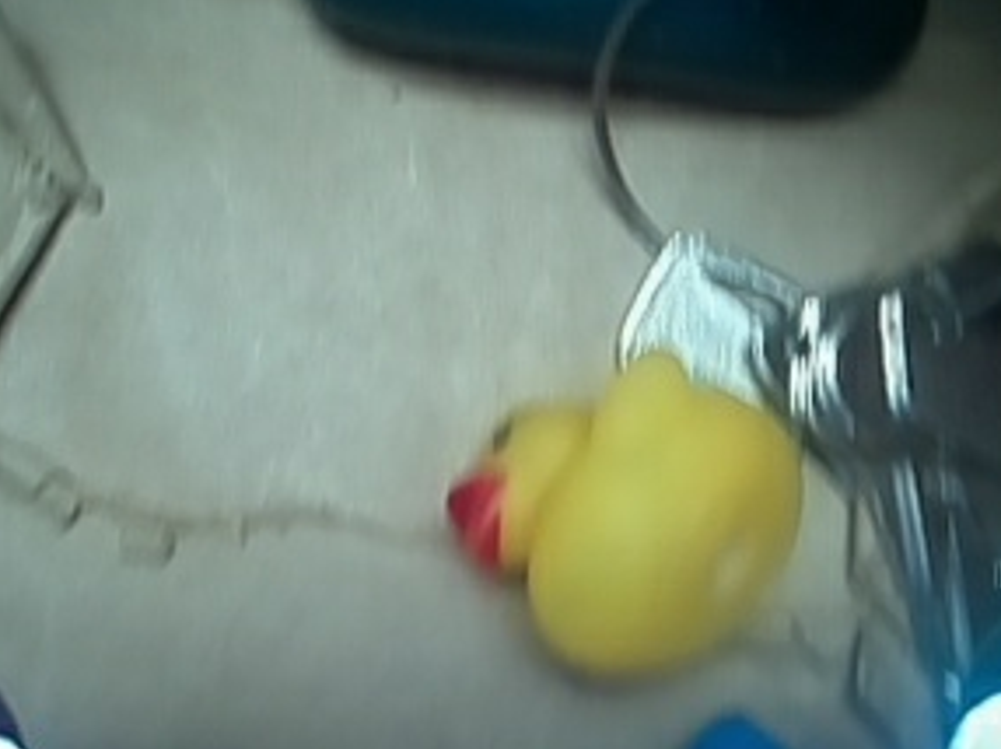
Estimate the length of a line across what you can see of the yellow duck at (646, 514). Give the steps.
Actual size ≈ 2.8 cm
Edge pixels: (557, 407), (738, 624)
Size in pixels = sqrt((738 - 557)^2 + (624 - 407)^2) = 283 px
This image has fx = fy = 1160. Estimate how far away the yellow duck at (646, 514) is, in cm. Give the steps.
Distance = focal length * actual size / size in pixels = 1160 * 2.8 / 283 = 11.5 cm
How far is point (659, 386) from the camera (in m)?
0.115
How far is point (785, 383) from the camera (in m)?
0.132
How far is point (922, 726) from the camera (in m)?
0.124
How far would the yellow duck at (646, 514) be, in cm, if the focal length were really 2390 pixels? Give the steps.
Distance = focal length * actual size / size in pixels = 2390 * 2.8 / 283 = 23.6 cm
